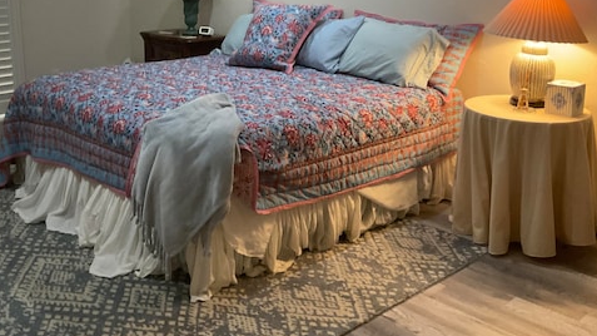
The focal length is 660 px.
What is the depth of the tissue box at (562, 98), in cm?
295.9
